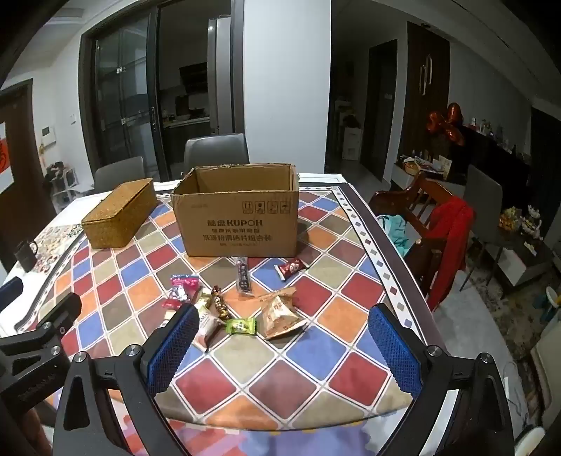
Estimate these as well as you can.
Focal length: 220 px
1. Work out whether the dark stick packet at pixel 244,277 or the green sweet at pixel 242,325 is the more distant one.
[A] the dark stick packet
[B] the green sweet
[A]
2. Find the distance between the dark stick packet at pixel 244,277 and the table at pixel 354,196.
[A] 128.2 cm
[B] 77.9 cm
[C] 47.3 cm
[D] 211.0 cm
[C]
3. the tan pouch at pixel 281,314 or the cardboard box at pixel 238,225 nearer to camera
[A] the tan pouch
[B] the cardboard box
[A]
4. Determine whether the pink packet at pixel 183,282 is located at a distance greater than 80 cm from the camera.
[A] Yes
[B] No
[B]
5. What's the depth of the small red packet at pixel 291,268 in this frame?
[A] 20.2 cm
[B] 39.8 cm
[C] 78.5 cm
[B]
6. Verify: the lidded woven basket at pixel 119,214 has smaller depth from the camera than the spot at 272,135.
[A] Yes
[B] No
[A]
